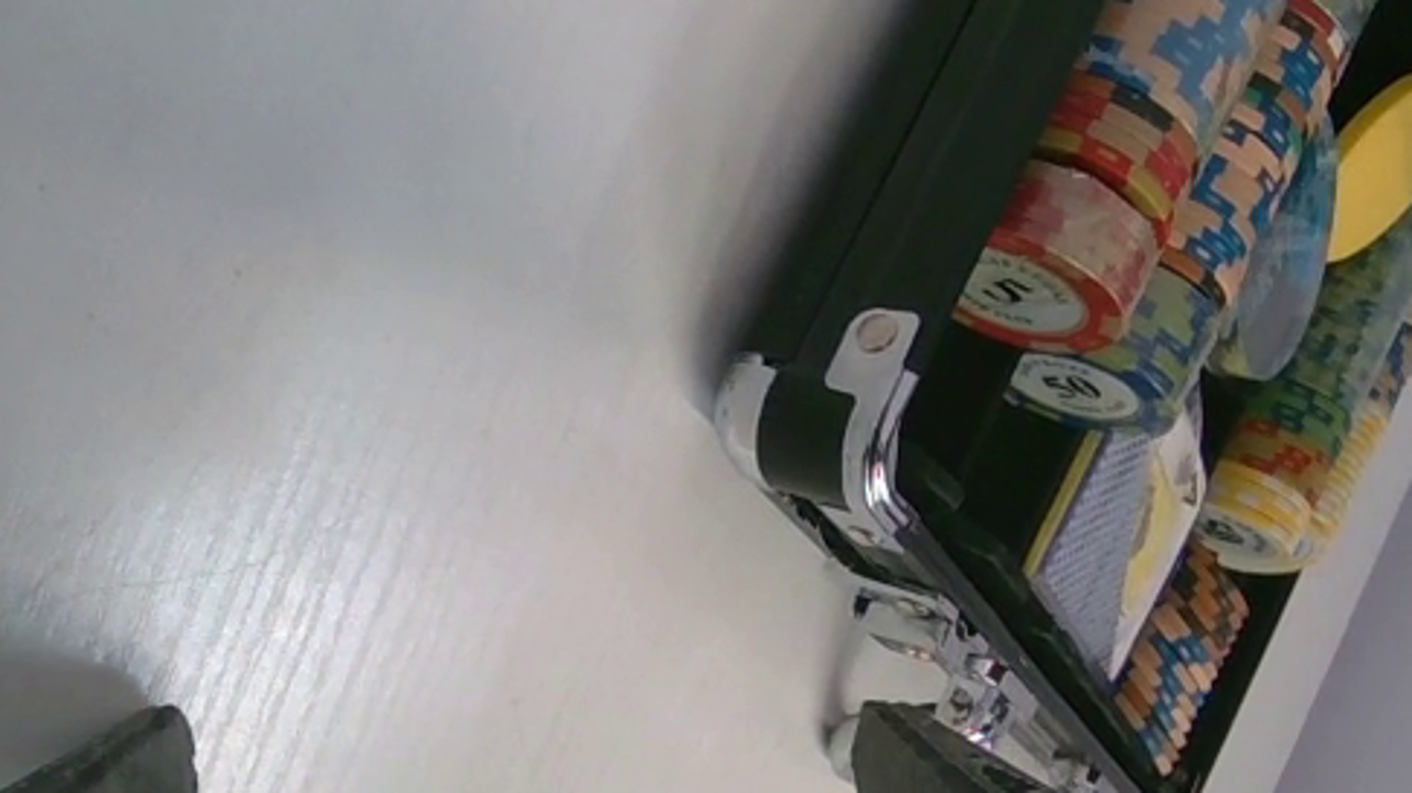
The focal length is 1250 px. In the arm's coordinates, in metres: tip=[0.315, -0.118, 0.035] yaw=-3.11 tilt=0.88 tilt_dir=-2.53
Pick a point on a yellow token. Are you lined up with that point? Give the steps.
Yellow token: pixel (1401, 132)
Spot straight below the gripper: (359, 643)
Offset right in the image ≈ 0.299 m
Offset up in the image ≈ 0.047 m
Image right, in the arm's axes = (cos(yaw), sin(yaw)) = (cos(-3.11), sin(-3.11)) = (-1.000, -0.032)
Image up, in the arm's axes = (-sin(yaw), cos(yaw)) = (0.032, -1.000)
Move = offset right · image right + offset up · image up = 0.299 · (-1.000, -0.032) + 0.047 · (0.032, -1.000) = (-0.297, -0.057) m
Target = tip + move = (0.315, -0.118) + (-0.297, -0.057) = (0.018, -0.175) m
Length of the move = √((-0.297)² + (-0.057)²) = 0.302 m
Lined up (within 0.02 m)? 0.302 ≥ 0.02, so no
